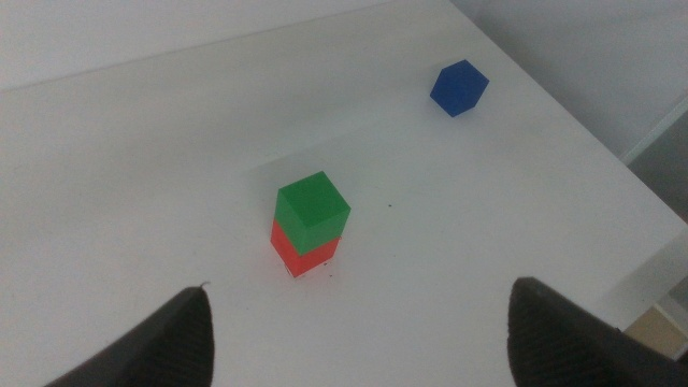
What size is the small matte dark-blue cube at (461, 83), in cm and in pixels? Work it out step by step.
Actual size ≈ 6.8 cm
Edge pixels: (441, 106), (475, 69)
Apparent size = √((475 - 441)² + (106 - 69)²) = 50 px
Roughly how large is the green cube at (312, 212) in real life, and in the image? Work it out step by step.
Actual size ≈ 6.6 cm
Edge pixels: (297, 181), (326, 241)
Apparent size = √((326 - 297)² + (241 - 181)²) = 67 px
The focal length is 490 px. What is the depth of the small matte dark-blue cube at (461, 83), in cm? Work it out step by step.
Distance from the camera = focal length × actual size / apparent size = 490 × 6.8 / 50 = 66.6 cm
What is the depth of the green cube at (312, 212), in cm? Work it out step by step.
Distance from the camera = focal length × actual size / apparent size = 490 × 6.6 / 67 = 48.3 cm
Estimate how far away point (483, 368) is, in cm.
50.0
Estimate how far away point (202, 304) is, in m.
0.112
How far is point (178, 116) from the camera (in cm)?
62.7
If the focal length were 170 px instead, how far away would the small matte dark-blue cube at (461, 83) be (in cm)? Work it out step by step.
Distance from the camera = focal length × actual size / apparent size = 170 × 6.8 / 50 = 23.1 cm
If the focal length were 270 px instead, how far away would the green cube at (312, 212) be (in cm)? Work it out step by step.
Distance from the camera = focal length × actual size / apparent size = 270 × 6.6 / 67 = 26.6 cm
